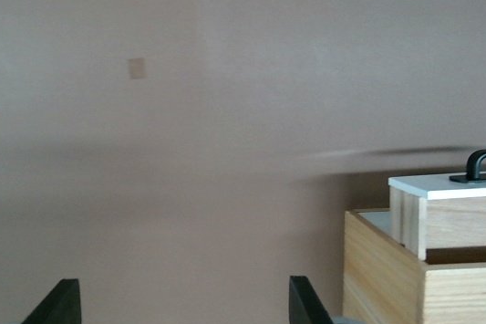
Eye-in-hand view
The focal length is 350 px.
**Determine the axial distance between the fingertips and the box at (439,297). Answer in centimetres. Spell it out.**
eighteen centimetres

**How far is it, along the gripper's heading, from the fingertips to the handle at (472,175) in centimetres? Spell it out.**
twenty-five centimetres

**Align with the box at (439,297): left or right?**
right

